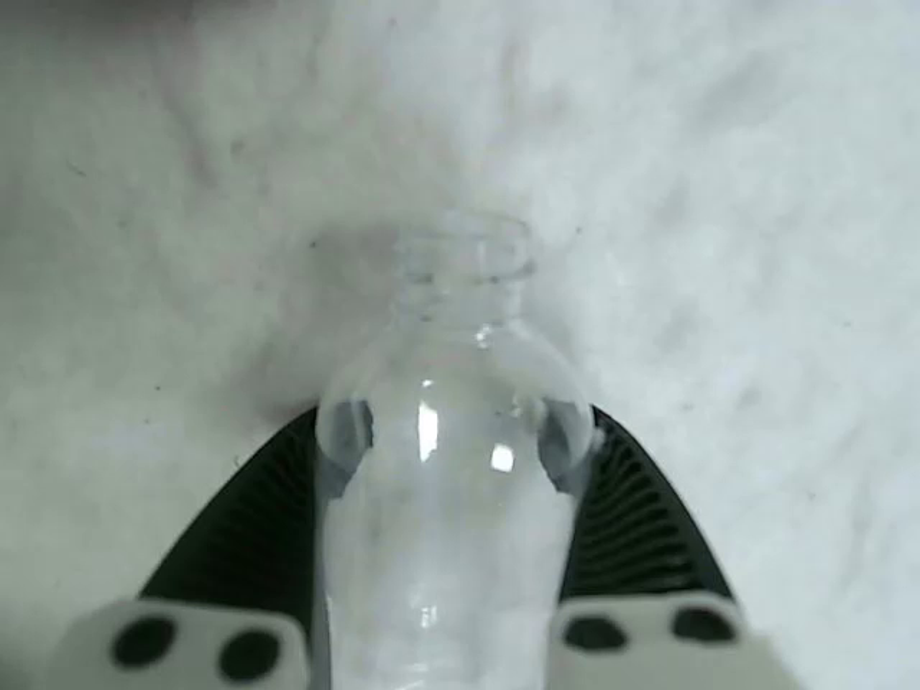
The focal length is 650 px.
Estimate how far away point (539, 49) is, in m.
0.121
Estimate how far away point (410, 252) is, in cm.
12.9
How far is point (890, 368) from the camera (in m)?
0.144
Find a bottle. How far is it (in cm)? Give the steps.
Location: (454, 430)
Opposite edges: (319, 450), (588, 450)
Span in pixels = 588 - 319 = 269 px
Physical span ≈ 5.5 cm
Distance = focal length × physical span / span in pixels = 650 × 5.5 / 269 = 13.3 cm
